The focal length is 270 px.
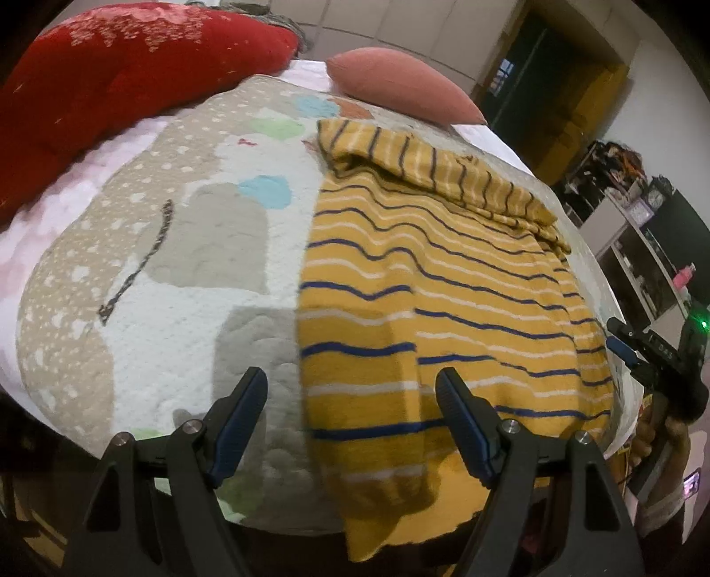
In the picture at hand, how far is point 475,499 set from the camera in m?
0.112

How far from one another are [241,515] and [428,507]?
93mm

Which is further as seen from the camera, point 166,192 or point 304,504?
point 166,192

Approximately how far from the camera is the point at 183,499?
4.1cm

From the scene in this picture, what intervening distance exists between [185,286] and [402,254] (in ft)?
0.463

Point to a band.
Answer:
(166,216)

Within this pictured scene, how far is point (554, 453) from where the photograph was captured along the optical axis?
0.184 feet

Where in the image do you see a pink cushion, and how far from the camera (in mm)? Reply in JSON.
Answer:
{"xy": [400, 84], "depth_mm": 463}

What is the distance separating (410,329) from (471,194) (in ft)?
0.786

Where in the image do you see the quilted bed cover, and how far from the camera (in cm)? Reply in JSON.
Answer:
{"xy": [178, 311], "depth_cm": 12.9}

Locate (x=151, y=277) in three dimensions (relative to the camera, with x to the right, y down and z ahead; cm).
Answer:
(-12.2, -1.2, 13.4)

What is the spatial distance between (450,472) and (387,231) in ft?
0.571

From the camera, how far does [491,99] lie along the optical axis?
209.2cm

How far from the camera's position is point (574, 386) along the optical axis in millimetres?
159

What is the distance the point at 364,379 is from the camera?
11.9cm

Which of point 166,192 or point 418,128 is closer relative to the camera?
point 166,192

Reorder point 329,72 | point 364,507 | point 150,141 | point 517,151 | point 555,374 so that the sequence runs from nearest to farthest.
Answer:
point 364,507 < point 555,374 < point 150,141 < point 329,72 < point 517,151

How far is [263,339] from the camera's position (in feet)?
0.448

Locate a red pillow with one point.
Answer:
(124, 76)

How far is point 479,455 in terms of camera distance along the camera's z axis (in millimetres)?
65

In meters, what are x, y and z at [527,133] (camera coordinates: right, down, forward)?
(1.954, -1.812, 2.146)
